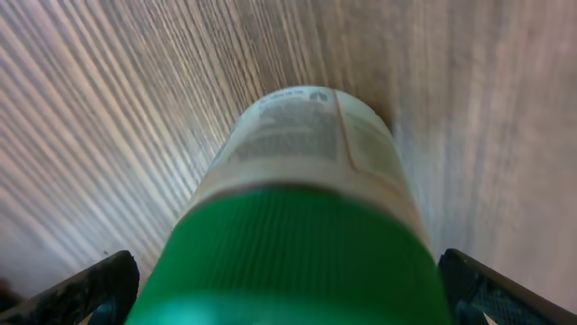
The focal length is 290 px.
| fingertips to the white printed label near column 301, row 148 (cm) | 4.3 |
